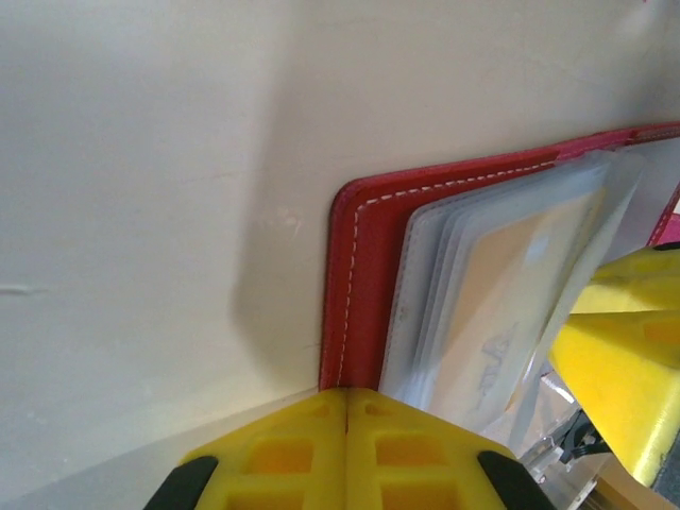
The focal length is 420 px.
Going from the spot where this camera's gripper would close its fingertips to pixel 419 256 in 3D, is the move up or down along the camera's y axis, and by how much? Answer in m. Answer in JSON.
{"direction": "up", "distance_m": 0.034}

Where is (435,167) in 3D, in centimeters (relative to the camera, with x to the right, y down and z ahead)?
(1.7, -1.6, 7.7)

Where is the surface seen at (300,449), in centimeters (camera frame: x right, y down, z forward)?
(-0.7, 3.3, 7.1)

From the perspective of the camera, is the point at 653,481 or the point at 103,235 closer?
the point at 103,235

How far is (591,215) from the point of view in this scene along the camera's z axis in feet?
0.371

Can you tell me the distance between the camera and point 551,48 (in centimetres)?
8.3

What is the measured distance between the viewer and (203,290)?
61 millimetres

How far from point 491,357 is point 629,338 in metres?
0.034

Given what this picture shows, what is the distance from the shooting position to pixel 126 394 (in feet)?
0.204

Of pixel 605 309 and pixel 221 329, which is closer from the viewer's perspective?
pixel 221 329

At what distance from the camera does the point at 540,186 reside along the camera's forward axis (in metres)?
0.088

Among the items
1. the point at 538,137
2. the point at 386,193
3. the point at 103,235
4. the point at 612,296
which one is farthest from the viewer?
the point at 612,296

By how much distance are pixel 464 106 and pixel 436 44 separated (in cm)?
1.5

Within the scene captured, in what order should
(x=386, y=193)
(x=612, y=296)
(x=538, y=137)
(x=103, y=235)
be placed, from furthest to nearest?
(x=612, y=296), (x=538, y=137), (x=386, y=193), (x=103, y=235)

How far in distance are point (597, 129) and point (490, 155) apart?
1.83 inches

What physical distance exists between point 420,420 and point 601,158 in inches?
3.29

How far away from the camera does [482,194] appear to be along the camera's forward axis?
81 mm

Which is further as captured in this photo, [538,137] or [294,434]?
[538,137]

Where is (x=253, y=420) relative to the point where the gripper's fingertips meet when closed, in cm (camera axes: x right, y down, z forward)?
(-1.9, -0.2, -1.0)

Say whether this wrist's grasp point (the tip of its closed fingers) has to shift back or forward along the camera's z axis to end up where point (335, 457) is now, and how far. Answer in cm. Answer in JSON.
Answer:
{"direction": "back", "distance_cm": 3.1}

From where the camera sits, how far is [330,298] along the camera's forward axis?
0.076 meters

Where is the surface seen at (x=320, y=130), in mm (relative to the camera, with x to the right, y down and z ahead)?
(-3, -18, 60)

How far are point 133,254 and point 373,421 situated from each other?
4.9 centimetres

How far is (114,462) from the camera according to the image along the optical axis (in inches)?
2.64

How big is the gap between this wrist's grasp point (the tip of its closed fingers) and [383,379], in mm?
11

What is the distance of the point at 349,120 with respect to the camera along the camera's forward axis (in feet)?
0.204

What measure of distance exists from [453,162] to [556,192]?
0.029 metres
